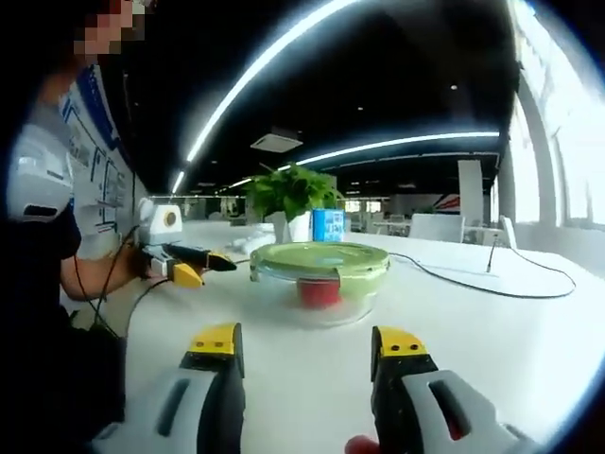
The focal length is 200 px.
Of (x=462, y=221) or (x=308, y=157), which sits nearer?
(x=462, y=221)

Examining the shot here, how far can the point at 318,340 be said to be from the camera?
17.4cm

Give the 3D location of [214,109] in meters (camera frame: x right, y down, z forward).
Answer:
(-1.655, -2.077, 2.608)

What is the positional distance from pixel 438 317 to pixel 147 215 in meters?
0.440

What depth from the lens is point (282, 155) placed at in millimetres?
4718

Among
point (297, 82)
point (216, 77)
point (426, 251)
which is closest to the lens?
point (426, 251)

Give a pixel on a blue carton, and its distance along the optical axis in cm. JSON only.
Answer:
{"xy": [328, 225], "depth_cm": 60.2}

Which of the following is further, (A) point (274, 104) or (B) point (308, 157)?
(B) point (308, 157)

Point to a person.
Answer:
(43, 245)

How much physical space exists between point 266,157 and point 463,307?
520.7 centimetres

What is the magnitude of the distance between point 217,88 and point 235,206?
10.815ft

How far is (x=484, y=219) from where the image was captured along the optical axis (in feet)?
11.467

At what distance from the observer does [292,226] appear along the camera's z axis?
2.491 ft

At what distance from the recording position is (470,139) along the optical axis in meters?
2.875

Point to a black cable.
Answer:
(492, 291)

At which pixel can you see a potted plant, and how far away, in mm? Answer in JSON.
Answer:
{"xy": [288, 194], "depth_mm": 700}

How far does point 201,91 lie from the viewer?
2.106 m

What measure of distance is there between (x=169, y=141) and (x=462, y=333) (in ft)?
16.902

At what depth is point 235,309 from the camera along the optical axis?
0.742ft

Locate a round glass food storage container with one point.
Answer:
(320,285)

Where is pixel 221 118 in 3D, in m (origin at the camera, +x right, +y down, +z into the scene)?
(-1.705, -2.141, 3.046)

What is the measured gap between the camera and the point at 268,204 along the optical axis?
708mm
